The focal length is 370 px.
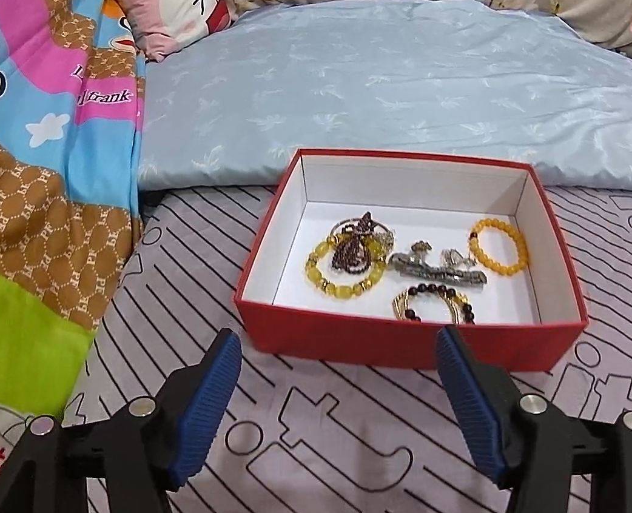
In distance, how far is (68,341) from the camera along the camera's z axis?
305 millimetres

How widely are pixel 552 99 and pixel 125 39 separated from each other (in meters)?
0.787

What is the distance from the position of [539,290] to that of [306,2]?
1024 millimetres

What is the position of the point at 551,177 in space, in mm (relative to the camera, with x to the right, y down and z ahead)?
(268, -87, 358)

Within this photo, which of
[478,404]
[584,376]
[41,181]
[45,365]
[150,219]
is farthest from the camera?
[150,219]

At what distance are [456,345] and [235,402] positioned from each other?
7.46 inches

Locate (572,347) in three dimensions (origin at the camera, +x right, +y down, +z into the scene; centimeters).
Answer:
(20.2, 7.7, 24.0)

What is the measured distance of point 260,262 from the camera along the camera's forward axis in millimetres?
268

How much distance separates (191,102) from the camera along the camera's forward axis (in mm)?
507

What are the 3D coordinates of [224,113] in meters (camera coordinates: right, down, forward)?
(-0.126, -0.191, 0.469)

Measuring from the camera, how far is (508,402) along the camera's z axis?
0.249ft

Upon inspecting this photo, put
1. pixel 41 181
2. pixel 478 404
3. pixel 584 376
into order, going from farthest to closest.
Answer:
pixel 41 181
pixel 584 376
pixel 478 404

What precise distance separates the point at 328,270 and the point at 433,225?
114 millimetres

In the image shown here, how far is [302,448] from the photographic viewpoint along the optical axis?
0.221 metres

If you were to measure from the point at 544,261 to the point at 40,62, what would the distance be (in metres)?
0.685

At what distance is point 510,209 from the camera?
1.123 feet

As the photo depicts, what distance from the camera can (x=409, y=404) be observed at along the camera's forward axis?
23.4 cm

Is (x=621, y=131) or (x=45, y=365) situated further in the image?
(x=621, y=131)

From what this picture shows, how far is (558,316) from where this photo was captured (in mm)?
230

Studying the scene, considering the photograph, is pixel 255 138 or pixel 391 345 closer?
pixel 391 345

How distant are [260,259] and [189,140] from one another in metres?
0.247

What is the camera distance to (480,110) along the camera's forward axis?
0.443 m

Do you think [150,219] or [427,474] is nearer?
[427,474]
